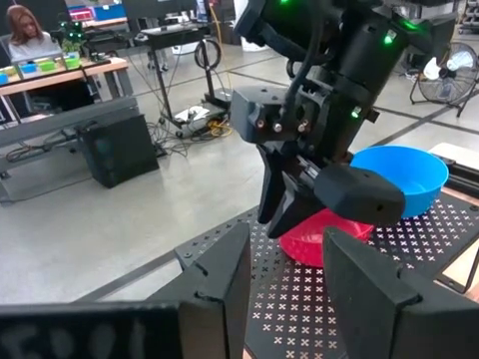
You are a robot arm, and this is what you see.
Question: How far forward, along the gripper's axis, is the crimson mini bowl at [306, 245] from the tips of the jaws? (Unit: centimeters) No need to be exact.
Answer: 19 cm

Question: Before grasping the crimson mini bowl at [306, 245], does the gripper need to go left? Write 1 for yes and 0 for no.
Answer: 0

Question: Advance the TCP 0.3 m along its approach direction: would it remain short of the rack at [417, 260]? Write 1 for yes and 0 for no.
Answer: 0

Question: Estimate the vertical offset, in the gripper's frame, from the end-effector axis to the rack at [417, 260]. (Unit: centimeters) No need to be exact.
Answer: down 13 cm

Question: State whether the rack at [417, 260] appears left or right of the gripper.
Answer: right

